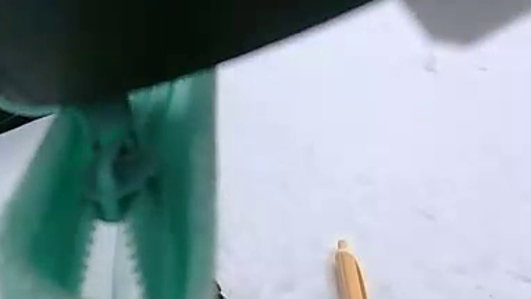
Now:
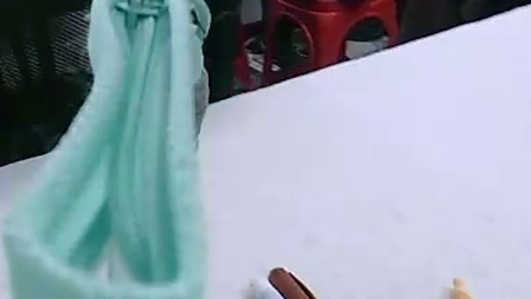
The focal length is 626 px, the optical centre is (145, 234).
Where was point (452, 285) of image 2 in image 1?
[337, 247]
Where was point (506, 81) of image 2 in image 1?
[377, 51]
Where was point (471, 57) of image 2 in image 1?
[345, 32]
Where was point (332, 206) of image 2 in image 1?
[224, 185]
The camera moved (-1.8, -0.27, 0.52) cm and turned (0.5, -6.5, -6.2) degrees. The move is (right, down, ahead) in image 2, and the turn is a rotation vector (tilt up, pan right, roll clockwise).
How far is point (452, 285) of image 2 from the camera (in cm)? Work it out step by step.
Same point in image 1: (337, 247)
Lens distortion: small
Corrected for the turn = (337, 247) rotated by (-0.5, 6.5, 6.2) degrees = (415, 279)
Parallax in x = 415 − 452 = -37 px
Pixels from centre = 415 − 145 = 270 px
Depth = (focal length × move right − pixels from centre × move ahead) / parallax = (626 × (-1.8) − 270 × 0.52) / (-37) = (-1126.8 − 140.4) / (-37) = -1267.2 / (-37) = 34.2 cm
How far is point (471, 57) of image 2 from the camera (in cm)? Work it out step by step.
Same point in image 1: (345, 32)
Lens distortion: small
Corrected for the turn = (345, 32) rotated by (-0.5, 6.5, 6.2) degrees = (448, 56)
Parallax in x = 448 − 471 = -23 px
Pixels from centre = 448 − 145 = 303 px
Depth = (focal length × move right − pixels from centre × move ahead) / parallax = (626 × (-1.8) − 303 × 0.52) / (-23) = (-1126.8 − 157.56) / (-23) = -1284.36 / (-23) = 55.8 cm
